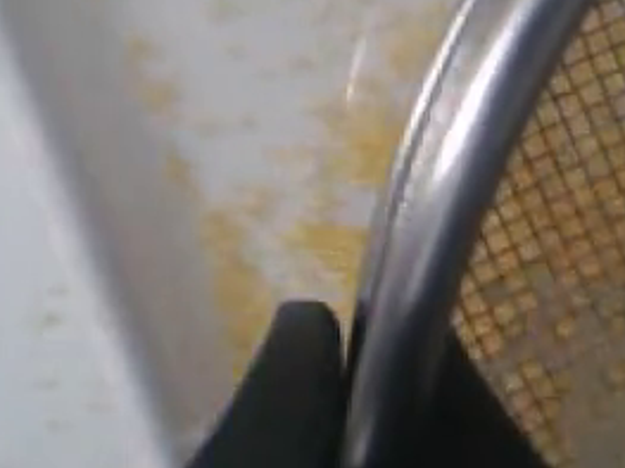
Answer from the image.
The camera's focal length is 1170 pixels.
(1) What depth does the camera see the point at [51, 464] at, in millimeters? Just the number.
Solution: 196
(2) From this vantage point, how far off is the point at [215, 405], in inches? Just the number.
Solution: 7.5
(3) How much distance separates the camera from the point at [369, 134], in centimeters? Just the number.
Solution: 18.3
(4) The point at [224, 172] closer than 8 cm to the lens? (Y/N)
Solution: N
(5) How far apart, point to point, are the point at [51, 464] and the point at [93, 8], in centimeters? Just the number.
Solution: 7.4
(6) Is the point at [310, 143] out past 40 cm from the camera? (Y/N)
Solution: N
